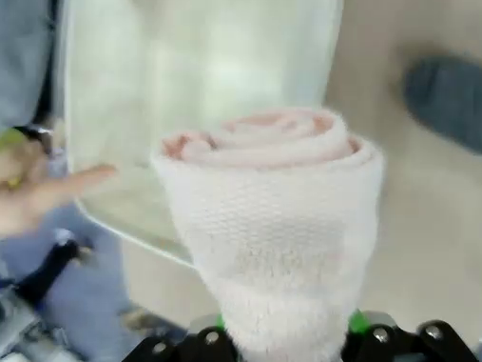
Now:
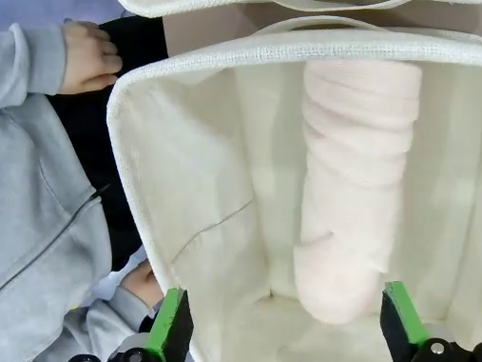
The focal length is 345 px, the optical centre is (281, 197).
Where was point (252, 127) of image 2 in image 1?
[164, 16]
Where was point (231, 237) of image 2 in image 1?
[124, 87]
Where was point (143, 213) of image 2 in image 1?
[71, 28]
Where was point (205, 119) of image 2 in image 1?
out of view
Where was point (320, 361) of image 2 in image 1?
[163, 210]
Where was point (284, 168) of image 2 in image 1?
[178, 50]
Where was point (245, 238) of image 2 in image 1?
[135, 96]
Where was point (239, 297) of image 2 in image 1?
[117, 144]
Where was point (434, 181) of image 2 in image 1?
[279, 76]
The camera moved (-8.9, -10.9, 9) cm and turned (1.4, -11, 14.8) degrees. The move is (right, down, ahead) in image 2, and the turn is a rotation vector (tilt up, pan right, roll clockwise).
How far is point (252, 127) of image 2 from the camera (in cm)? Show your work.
In image 1: (164, 16)
Lens distortion: too large to triangulate
Depth by eye ≈ 28.3 cm
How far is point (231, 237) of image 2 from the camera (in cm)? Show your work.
In image 1: (124, 87)
Lens distortion: too large to triangulate
Depth by eye ≈ 29.1 cm
